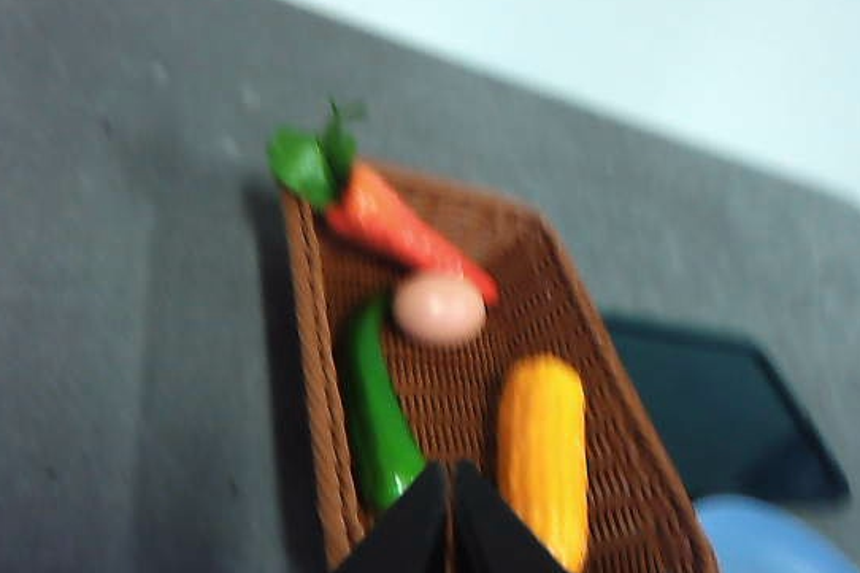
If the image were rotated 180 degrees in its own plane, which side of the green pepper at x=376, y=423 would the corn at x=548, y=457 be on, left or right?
Left
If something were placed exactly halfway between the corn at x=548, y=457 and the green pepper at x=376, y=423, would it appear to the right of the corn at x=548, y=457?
No
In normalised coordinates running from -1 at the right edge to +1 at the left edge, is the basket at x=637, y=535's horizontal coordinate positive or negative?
Negative
